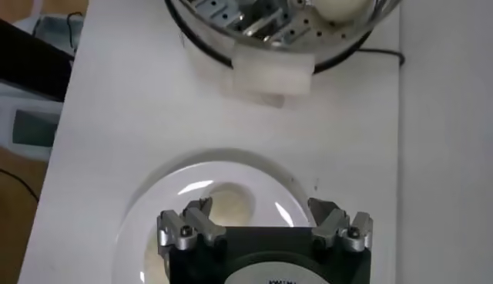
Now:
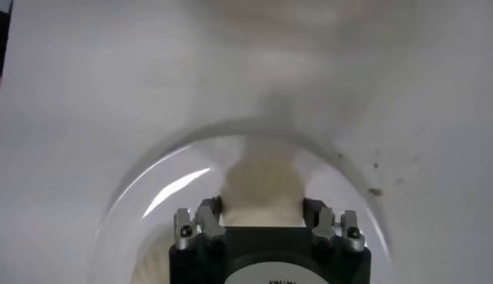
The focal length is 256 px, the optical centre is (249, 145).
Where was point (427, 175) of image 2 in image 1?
[350, 196]
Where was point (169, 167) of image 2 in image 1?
[170, 184]
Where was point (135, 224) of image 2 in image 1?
[143, 225]
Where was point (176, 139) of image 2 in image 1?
[175, 164]
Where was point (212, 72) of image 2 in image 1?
[203, 117]
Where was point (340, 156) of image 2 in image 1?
[292, 180]
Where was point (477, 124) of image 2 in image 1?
[385, 161]
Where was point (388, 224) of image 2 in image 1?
hidden
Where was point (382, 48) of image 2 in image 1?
[323, 106]
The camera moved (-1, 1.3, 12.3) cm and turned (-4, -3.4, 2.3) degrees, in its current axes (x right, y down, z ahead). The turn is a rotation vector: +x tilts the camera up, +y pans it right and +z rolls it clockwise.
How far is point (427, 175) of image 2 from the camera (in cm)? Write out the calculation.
Match in image 1: (350, 196)
Lens distortion: small
Without the rotation = (350, 196) rotated by (4, 3.4, -2.3) degrees = (368, 174)
Parallax in x = 368 − 427 = -59 px
Pixels from centre = 368 − 249 = 119 px
Depth = (focal length × move right − pixels from centre × move ahead) ÷ parallax = (256 × (-1) − 119 × 12.3) ÷ (-59) = (-256 − 1463.7) ÷ (-59) = -1719.7 ÷ (-59) = 29.1 cm
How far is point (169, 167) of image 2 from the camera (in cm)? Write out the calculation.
Match in image 1: (170, 184)
Lens distortion: small
Without the rotation = (170, 184) rotated by (4, 3.4, -2.3) degrees = (188, 168)
Parallax in x = 188 − 169 = 19 px
Pixels from centre = 188 − 249 = -61 px
Depth = (focal length × move right − pixels from centre × move ahead) ÷ parallax = (256 × (-1) − (-61) × 12.3) ÷ 19 = (-256 − (-750.3)) ÷ 19 = 494.3 ÷ 19 = 26.0 cm
